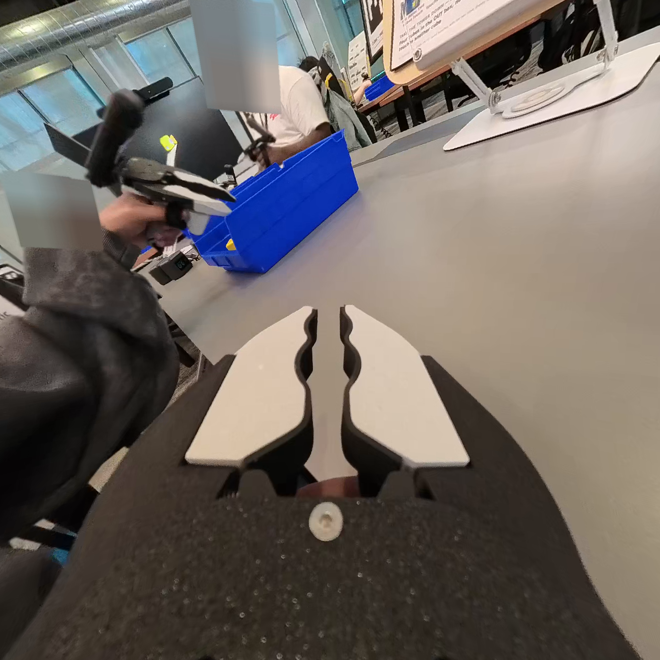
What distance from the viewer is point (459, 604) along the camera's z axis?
0.041m

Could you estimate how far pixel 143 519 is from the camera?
0.053 m

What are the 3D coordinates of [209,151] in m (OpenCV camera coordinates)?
(-1.573, -2.320, 3.604)

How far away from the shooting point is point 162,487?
58 millimetres

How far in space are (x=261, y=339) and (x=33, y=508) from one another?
1.175ft

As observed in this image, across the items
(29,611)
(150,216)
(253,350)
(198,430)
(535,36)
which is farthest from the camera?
(535,36)

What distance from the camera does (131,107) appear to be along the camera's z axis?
32.5cm

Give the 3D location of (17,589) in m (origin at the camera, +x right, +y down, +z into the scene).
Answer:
(-0.198, 0.164, 0.176)

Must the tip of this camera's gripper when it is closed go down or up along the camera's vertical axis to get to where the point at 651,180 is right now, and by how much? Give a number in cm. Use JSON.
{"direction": "up", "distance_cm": 9.5}

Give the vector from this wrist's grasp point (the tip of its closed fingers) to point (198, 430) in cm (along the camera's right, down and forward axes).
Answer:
(-3.2, 3.5, -7.4)

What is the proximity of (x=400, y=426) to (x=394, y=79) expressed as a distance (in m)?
0.536

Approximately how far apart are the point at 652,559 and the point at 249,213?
18.17 inches

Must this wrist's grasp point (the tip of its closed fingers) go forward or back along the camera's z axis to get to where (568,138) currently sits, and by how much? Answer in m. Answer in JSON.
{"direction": "forward", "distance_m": 0.150}

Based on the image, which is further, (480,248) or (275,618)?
(480,248)

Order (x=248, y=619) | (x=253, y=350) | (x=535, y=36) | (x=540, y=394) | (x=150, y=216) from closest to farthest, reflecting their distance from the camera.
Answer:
1. (x=248, y=619)
2. (x=253, y=350)
3. (x=540, y=394)
4. (x=150, y=216)
5. (x=535, y=36)

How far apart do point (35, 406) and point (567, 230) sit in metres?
0.467

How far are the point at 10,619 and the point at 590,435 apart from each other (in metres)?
0.322

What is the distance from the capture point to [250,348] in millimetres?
97

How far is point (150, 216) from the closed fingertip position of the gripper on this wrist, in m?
0.384

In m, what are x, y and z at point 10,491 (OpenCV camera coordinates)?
(-0.294, 0.148, 0.255)

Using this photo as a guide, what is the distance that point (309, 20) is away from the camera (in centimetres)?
471.5

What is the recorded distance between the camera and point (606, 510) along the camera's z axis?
0.096m

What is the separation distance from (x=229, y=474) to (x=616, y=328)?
18.3 centimetres

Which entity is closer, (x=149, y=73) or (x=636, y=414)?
(x=636, y=414)

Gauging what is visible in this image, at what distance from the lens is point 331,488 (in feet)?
0.453

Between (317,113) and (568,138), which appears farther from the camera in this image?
(317,113)

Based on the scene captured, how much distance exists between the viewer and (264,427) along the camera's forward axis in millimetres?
70
